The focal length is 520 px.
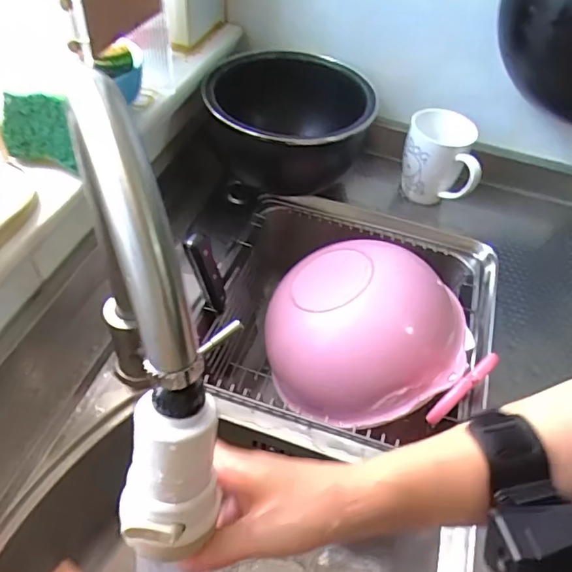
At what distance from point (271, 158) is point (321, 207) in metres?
0.128

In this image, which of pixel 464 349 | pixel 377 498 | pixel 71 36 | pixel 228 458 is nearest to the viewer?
pixel 377 498

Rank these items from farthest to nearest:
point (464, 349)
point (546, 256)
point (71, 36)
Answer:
point (546, 256) > point (464, 349) > point (71, 36)

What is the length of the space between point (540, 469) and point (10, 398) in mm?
651

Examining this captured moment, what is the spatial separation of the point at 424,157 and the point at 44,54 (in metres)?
0.449

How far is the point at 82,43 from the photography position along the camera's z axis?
44.3 cm

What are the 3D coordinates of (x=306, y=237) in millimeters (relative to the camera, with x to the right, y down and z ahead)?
(32, -75, 796)

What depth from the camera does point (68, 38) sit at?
1.444 ft

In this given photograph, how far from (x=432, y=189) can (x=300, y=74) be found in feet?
0.791

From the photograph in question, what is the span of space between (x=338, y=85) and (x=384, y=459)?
0.567 metres

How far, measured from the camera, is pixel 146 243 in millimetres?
214

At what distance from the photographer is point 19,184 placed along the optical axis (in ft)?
1.560

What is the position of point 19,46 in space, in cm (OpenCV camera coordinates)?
(-24.3, -21.8, 47.1)

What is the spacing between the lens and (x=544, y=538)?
26.1cm

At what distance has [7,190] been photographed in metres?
0.470

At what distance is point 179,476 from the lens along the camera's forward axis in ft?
0.829

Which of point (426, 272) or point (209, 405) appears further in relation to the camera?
point (426, 272)

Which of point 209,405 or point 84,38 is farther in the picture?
point 84,38

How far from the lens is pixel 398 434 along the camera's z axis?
1.842 ft

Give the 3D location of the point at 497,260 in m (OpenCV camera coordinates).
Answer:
(0.273, -0.032, 0.668)

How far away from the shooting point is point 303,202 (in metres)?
0.728

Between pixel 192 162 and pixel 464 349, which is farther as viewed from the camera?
pixel 192 162

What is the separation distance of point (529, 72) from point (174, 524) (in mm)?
618
